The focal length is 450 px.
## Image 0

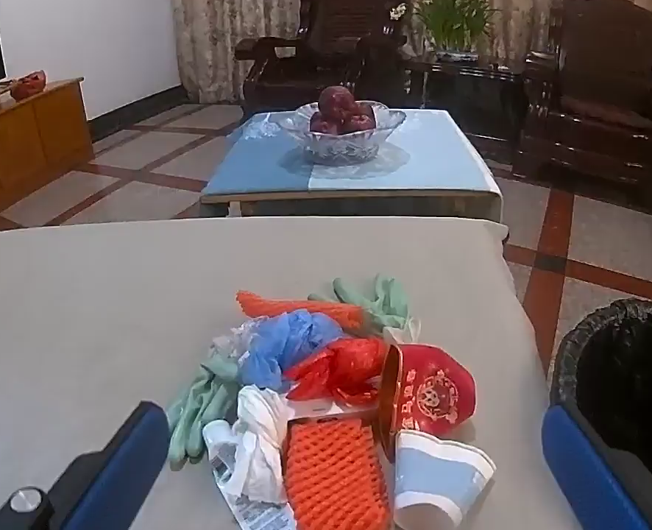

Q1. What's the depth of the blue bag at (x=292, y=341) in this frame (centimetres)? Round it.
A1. Roughly 40 cm from the viewpoint.

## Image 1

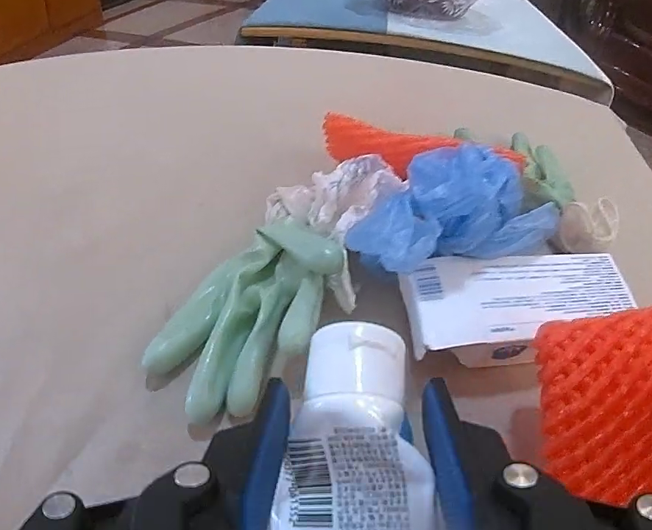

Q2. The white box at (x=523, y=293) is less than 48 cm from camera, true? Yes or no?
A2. yes

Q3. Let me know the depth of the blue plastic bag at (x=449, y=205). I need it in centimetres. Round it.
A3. Roughly 20 cm.

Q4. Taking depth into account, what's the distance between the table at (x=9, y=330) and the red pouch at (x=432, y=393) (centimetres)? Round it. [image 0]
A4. approx 58 cm

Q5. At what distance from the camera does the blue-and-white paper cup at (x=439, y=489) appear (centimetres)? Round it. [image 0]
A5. 29 cm or so.

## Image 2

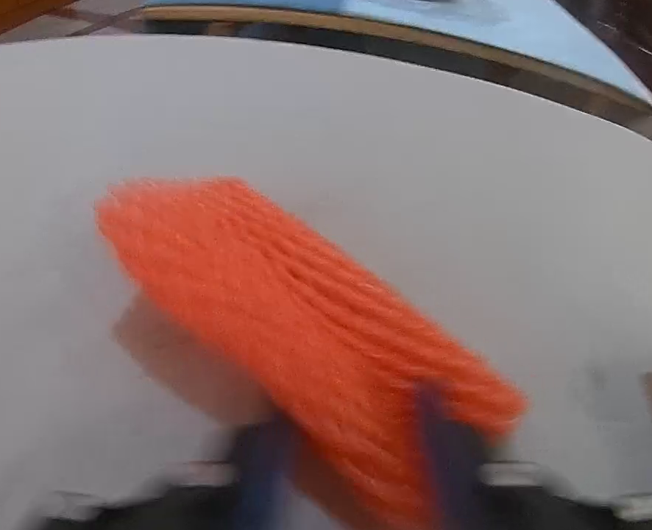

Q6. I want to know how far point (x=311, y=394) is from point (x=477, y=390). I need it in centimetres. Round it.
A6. Straight line: 5 cm.

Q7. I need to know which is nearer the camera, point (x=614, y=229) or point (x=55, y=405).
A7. Point (x=55, y=405) is closer.

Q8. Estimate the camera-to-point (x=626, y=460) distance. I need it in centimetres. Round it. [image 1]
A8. It's about 13 cm away.

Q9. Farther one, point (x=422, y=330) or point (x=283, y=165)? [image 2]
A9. Point (x=283, y=165) is farther.

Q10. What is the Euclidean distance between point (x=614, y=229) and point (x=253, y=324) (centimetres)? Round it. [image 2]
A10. Around 20 cm, point to point.

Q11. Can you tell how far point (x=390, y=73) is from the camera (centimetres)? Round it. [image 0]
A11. It's about 249 cm away.

